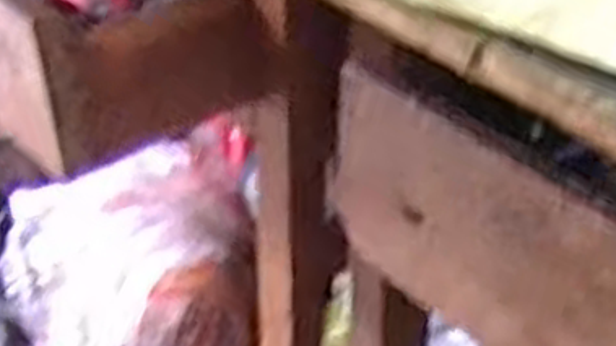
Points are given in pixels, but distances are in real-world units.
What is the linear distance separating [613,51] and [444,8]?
8.5cm

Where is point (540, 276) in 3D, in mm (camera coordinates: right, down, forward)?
(114, 51, 587)

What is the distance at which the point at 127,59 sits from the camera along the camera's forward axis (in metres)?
0.773

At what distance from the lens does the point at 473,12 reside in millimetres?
560

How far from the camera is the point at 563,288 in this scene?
579 millimetres

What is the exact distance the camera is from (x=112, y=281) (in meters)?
1.297

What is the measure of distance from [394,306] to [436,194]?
7.69 inches

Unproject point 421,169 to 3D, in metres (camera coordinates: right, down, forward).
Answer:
(0.062, -0.002, 0.649)

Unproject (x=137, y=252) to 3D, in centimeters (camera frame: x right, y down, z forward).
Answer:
(-19.0, 8.9, 130.4)

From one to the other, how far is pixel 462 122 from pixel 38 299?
0.788 m

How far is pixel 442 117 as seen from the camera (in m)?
0.628

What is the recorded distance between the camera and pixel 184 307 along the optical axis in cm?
128.8

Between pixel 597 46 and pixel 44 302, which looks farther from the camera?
pixel 44 302

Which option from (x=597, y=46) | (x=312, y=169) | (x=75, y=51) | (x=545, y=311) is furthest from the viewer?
(x=312, y=169)

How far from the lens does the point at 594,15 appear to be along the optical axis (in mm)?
552

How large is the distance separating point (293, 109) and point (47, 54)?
182 millimetres

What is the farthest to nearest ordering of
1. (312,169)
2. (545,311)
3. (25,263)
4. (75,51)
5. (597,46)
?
1. (25,263)
2. (312,169)
3. (75,51)
4. (545,311)
5. (597,46)

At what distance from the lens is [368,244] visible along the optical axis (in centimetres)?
72.9

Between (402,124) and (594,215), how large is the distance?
134 millimetres

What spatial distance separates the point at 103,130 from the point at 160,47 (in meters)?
0.069

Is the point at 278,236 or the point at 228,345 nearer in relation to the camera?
the point at 278,236

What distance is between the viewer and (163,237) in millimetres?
1297

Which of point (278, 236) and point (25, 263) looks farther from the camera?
point (25, 263)
